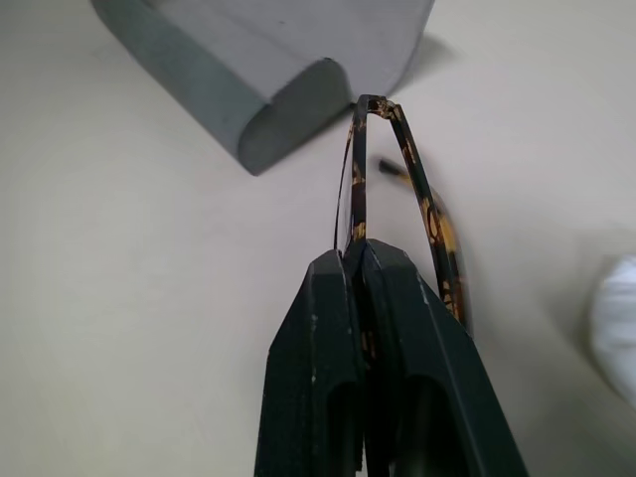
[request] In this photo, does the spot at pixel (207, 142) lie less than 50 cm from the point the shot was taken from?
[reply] Yep.
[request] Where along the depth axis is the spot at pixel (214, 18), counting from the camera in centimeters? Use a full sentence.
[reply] From where the picture was taken, the spot at pixel (214, 18) is about 24.0 cm away.
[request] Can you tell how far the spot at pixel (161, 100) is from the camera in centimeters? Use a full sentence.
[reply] Looking through the camera, the spot at pixel (161, 100) is about 20.1 cm away.
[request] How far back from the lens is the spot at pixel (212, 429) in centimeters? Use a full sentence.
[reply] Looking through the camera, the spot at pixel (212, 429) is about 11.1 cm away.
